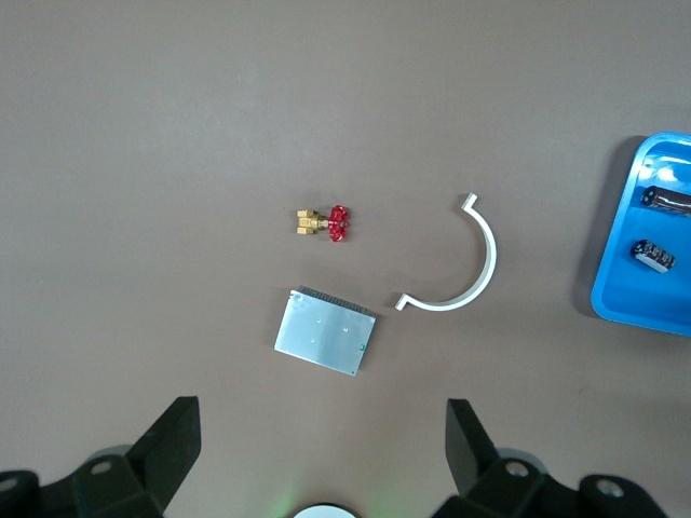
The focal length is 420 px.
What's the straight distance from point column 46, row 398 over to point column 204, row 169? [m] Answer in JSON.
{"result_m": 0.494}
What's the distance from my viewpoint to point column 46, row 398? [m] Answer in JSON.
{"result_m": 0.720}
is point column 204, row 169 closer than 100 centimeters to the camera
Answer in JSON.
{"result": true}
